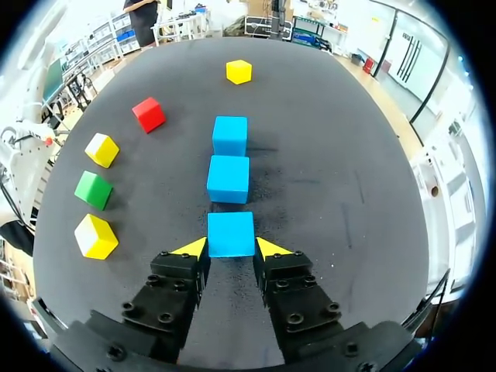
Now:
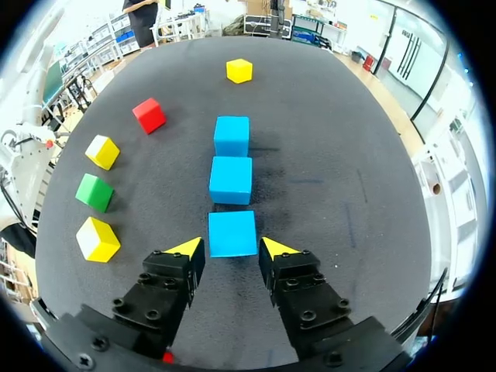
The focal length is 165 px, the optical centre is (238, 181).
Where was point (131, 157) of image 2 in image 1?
[130, 155]
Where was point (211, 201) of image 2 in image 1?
[209, 199]
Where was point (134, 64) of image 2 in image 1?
[134, 64]
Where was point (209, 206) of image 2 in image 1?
[207, 205]
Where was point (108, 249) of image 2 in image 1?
[106, 246]
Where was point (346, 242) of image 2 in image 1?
[342, 243]
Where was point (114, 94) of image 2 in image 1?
[114, 92]
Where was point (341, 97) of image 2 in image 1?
[340, 98]
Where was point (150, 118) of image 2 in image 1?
[150, 117]
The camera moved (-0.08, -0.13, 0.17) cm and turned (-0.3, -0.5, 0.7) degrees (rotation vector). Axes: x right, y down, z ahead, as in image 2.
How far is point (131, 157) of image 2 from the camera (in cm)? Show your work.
In image 1: (130, 155)
Lens distortion: too large to triangulate
Depth by eye ≈ 16.2 cm
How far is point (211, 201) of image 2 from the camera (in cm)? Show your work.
In image 1: (209, 199)
Lens distortion: small
Without the rotation = (209, 199) rotated by (0.3, 0.5, -0.7) degrees = (211, 198)
Parallax in y = 198 - 201 = -3 px, too small to triangulate
Depth by eye ≈ 13.8 cm
